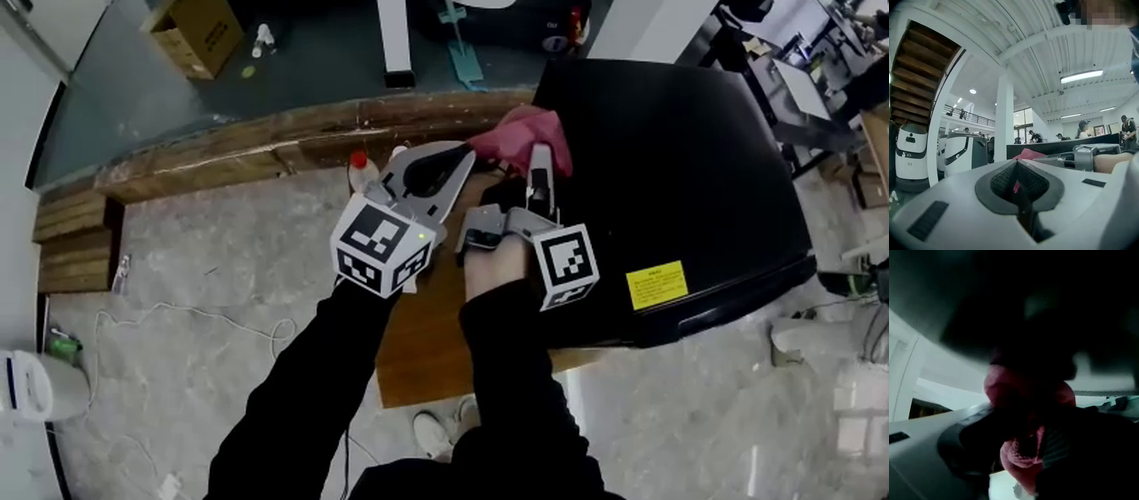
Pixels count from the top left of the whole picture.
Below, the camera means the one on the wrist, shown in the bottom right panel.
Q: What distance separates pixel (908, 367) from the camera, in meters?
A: Approximately 1.173 meters.
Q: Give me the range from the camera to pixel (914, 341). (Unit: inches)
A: Approximately 45.9 inches.
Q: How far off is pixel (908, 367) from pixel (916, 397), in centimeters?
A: Approximately 44.9 centimeters.
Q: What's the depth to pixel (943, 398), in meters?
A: Approximately 1.160 meters.
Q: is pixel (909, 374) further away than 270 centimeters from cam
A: No.
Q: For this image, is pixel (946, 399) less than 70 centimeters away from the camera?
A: No.
